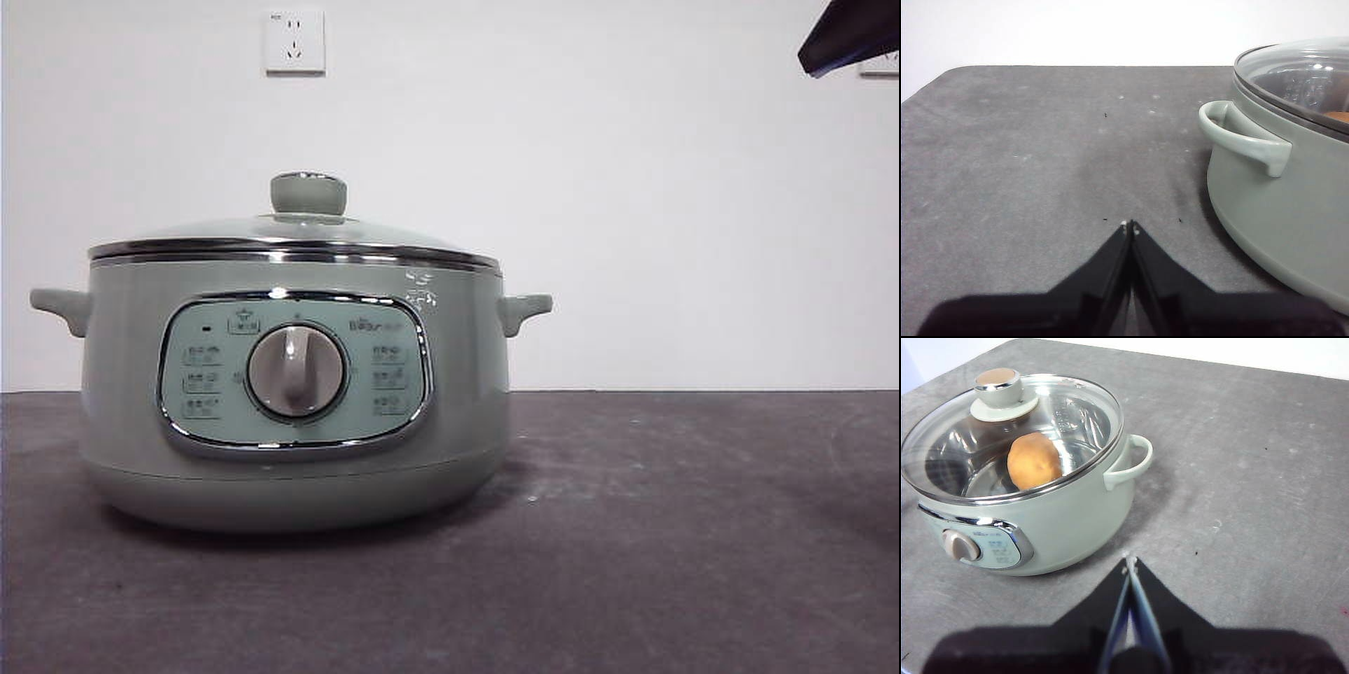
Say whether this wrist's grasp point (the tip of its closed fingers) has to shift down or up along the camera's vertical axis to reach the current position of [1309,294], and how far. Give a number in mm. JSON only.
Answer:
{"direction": "down", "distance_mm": 56}

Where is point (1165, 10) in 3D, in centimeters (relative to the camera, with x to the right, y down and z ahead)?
(7.5, -33.9, 68.7)

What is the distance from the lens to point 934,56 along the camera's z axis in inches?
27.52

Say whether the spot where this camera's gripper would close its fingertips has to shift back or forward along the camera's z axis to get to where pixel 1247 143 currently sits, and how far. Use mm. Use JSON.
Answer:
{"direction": "forward", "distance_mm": 58}

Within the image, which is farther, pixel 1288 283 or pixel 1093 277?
pixel 1288 283

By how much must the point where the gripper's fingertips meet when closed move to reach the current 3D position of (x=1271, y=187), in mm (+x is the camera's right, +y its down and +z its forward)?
(93, -15, 76)

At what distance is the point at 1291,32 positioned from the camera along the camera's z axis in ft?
2.387

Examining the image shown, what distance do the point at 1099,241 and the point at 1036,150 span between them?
0.603 feet

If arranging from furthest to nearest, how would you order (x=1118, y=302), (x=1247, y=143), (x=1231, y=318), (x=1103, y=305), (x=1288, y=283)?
(x=1288, y=283)
(x=1247, y=143)
(x=1118, y=302)
(x=1103, y=305)
(x=1231, y=318)

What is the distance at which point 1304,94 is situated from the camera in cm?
32.2

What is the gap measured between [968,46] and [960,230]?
556 mm

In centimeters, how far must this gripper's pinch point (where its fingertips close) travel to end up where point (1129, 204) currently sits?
19.2

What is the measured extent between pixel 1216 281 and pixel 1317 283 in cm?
7.1

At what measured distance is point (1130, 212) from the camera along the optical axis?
314 mm

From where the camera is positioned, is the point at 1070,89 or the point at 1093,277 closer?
the point at 1093,277

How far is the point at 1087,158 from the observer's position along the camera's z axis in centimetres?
39.7

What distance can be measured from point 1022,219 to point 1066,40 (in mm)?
523

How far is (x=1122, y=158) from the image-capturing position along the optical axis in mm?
400

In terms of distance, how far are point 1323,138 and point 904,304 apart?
0.976ft

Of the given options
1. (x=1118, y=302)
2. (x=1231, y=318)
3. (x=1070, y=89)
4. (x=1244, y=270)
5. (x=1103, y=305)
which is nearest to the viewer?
(x=1231, y=318)

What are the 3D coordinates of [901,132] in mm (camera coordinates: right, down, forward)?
(-320, -51, 447)

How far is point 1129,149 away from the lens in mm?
418

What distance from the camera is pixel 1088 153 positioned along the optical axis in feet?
1.335

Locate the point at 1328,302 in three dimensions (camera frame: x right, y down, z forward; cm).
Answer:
(12.5, 8.5, 20.1)

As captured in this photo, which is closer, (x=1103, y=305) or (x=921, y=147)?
(x=1103, y=305)

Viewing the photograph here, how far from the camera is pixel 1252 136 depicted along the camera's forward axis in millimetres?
211

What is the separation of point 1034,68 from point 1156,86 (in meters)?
0.286
